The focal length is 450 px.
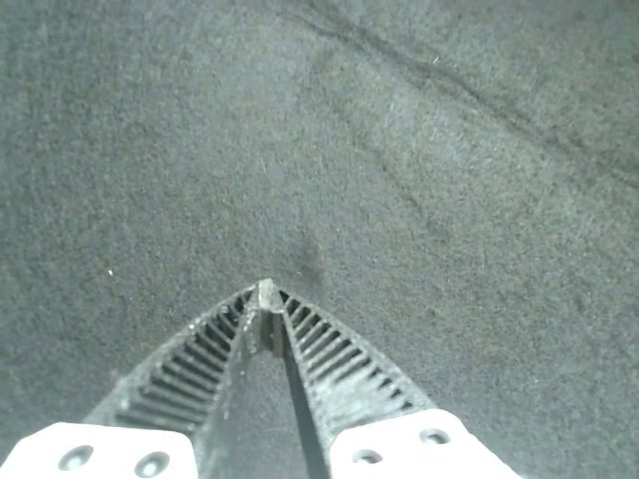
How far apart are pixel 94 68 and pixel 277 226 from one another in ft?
0.269

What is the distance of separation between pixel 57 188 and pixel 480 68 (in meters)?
0.153

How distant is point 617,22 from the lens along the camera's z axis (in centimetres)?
17.9

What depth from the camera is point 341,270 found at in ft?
0.488

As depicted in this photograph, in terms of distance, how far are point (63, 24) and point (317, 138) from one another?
0.095m

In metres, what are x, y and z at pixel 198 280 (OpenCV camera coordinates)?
(-0.035, 0.016, 0.144)

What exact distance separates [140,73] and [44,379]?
4.02 inches

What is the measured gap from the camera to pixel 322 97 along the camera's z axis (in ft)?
0.526

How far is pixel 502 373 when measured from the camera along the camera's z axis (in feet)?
0.482

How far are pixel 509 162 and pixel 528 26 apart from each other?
0.057 m

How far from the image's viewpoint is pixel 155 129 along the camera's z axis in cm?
15.2

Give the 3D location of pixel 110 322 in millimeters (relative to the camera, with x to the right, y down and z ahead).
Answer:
(-60, 28, 139)

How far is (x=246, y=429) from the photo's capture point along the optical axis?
5.38 inches

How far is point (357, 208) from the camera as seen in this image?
15.3cm

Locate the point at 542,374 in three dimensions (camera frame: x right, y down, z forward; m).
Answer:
(0.076, 0.047, 0.148)

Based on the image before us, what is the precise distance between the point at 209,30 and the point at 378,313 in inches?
4.51

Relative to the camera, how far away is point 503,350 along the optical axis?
0.487ft

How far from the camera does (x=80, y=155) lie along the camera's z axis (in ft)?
0.486
